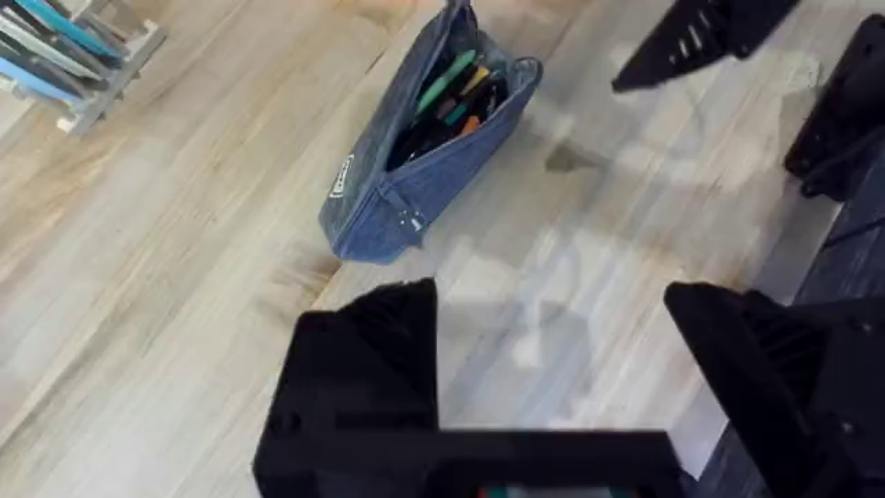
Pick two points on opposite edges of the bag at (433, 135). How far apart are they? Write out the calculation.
Real span ≈ 23.0 cm
Edges: (359, 259), (491, 40)
Apparent span = √((491 − 359)² + (259 − 40)²) = 256 px
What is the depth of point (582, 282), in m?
0.456
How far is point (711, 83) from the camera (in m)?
0.498
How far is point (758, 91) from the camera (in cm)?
49.9
